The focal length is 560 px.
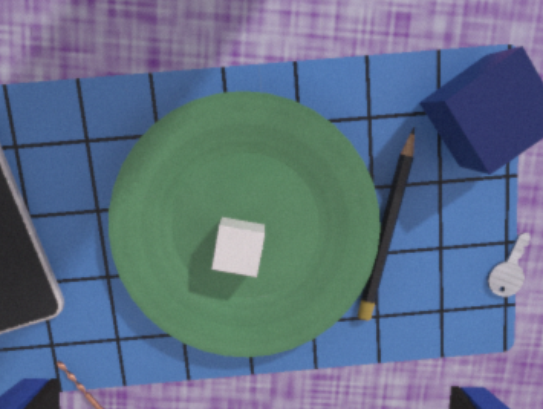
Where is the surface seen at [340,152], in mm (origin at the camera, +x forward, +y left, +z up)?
(349, -43, 32)

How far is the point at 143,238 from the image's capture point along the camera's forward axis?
0.359 metres

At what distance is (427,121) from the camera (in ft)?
1.193

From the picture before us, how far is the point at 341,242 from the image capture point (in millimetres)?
364

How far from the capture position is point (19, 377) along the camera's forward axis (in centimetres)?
38.4

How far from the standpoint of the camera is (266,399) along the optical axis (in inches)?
15.46

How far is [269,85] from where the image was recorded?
357 millimetres

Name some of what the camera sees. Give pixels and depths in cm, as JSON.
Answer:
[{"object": "plate", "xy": [250, 183], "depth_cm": 36.3}, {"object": "block", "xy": [493, 111], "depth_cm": 31.4}, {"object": "cube", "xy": [239, 247], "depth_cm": 34.1}, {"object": "pencil", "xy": [387, 227], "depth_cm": 36.5}, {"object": "key", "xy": [508, 270], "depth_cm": 37.7}]

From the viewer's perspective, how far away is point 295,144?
1.159 ft

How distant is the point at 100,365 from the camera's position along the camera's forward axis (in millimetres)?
384
